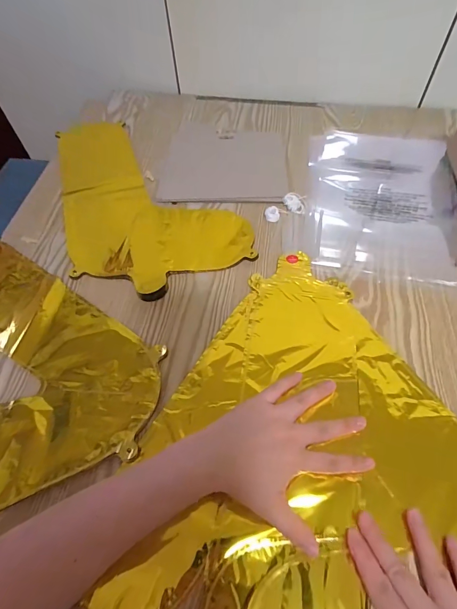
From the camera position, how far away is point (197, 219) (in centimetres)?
50.4

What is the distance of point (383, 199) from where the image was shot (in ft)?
1.70

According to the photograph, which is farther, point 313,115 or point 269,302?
point 313,115

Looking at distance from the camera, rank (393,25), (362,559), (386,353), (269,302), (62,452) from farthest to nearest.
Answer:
(393,25) > (269,302) > (386,353) > (62,452) > (362,559)

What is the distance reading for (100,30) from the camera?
111.2 cm

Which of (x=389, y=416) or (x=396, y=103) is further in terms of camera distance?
(x=396, y=103)

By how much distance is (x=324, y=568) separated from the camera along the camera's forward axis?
273 millimetres

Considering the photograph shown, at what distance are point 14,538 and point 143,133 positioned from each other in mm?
623

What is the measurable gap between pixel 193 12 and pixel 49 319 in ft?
1.96

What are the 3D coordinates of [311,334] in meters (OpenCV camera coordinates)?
(0.095, 0.034, 0.394)

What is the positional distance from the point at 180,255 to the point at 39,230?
0.22 m

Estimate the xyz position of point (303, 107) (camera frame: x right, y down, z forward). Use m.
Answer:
(0.145, -0.381, 0.663)

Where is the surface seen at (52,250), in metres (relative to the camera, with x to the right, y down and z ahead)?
(-0.247, -0.076, 0.481)

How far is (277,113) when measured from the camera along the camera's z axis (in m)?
0.66

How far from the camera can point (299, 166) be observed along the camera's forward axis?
22.22 inches

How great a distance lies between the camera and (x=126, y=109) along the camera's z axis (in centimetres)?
67.5

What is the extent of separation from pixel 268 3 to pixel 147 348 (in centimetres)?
65.3

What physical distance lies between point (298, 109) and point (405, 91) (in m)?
0.20

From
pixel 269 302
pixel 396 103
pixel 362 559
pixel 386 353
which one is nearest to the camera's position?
pixel 362 559

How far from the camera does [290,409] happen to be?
332mm

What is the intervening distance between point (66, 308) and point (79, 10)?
1.12 meters

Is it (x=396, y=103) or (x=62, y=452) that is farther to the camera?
(x=396, y=103)

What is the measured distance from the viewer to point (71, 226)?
49.2 centimetres
